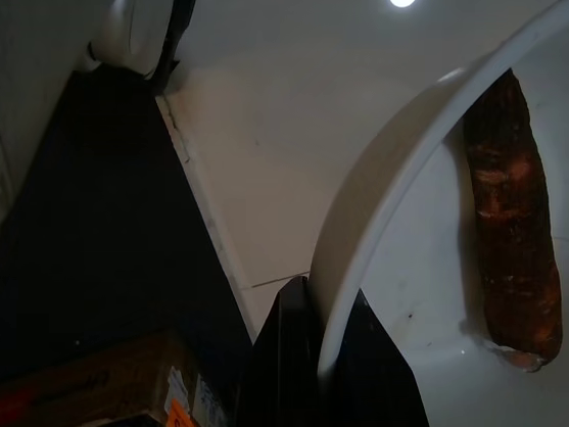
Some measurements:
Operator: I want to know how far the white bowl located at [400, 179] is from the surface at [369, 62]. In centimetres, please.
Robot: Roughly 25.5 centimetres.
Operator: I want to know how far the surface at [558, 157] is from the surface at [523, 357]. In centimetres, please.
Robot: Roughly 7.0 centimetres.
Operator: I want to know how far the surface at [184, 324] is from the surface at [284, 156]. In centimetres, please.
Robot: Roughly 18.7 centimetres.
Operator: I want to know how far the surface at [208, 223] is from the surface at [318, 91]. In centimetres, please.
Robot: Roughly 13.5 centimetres.
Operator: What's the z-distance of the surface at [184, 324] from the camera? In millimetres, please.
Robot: Roughly 383 millimetres.
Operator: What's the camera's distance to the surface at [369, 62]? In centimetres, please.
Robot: Roughly 29.3 centimetres.
